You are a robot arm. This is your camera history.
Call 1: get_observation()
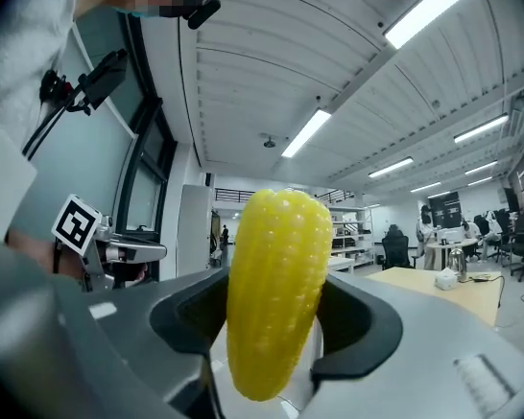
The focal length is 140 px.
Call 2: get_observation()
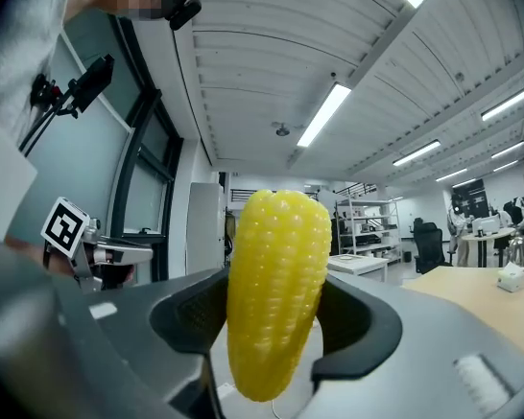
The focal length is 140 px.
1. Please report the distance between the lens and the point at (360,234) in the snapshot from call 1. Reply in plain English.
About 3.86 m.
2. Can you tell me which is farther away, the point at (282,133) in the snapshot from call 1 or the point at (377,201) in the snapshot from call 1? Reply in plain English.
I think the point at (377,201) in the snapshot from call 1.
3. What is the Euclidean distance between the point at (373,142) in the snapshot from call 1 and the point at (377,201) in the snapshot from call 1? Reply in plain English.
The distance is about 3.95 m.
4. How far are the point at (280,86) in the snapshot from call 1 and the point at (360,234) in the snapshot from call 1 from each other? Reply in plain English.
Looks like 4.38 m.
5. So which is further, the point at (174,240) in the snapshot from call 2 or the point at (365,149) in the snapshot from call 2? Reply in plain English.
the point at (365,149) in the snapshot from call 2
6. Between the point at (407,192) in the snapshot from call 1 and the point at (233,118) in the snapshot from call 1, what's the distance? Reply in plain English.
approx 6.37 m
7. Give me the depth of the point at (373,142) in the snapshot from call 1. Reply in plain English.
Close to 2.25 m.
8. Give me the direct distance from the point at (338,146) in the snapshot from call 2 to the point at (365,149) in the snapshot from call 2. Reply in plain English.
roughly 0.70 m
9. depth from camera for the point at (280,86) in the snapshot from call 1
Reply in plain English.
That's 1.41 m.
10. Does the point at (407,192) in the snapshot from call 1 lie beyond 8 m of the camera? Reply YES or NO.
NO.
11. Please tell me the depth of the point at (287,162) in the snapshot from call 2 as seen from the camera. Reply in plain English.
Maybe 3.48 m.
